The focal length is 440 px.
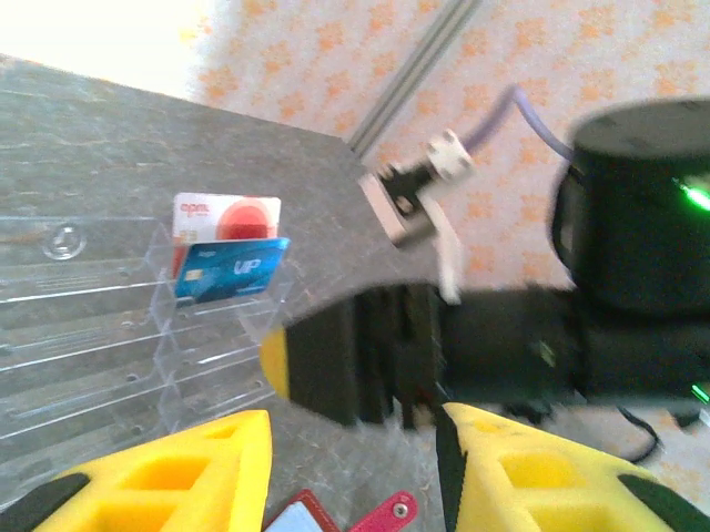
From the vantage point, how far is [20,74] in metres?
0.434

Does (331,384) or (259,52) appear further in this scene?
(259,52)

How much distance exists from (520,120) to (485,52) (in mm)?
137

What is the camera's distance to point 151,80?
55.6 cm

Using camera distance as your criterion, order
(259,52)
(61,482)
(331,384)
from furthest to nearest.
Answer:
(259,52) > (331,384) > (61,482)

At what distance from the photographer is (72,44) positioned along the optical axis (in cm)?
47.5

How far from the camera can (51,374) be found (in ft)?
0.838

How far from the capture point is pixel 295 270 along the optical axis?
1.582 ft

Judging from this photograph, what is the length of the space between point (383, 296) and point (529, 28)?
0.704 meters

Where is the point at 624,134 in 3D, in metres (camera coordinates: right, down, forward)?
(0.091, -0.044, 0.144)

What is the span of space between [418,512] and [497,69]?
686mm

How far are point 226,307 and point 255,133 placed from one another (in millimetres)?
369

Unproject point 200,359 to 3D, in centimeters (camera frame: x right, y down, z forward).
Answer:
(-11.3, 7.0, 32.9)

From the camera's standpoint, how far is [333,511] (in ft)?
1.023

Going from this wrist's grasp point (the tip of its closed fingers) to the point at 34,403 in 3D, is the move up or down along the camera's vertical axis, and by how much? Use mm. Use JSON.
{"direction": "down", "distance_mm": 42}

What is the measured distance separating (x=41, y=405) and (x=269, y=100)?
1.861 ft

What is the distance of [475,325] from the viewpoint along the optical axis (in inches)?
7.29

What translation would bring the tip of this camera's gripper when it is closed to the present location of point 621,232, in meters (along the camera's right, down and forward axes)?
(0.088, -0.046, 0.048)

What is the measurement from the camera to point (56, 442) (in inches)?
9.42

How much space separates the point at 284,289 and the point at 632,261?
0.343 m

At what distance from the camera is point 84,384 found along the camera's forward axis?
0.265 m

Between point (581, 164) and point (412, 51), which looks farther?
point (412, 51)

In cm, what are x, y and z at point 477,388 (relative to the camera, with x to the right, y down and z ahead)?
(5.4, 5.2, 18.5)

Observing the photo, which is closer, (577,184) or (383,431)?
(577,184)

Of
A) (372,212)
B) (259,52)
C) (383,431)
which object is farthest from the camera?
(372,212)

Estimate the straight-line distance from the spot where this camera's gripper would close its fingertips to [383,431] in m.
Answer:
0.323

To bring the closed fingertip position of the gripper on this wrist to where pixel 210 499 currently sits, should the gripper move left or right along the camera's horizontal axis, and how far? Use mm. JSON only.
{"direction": "left", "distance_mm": 20}
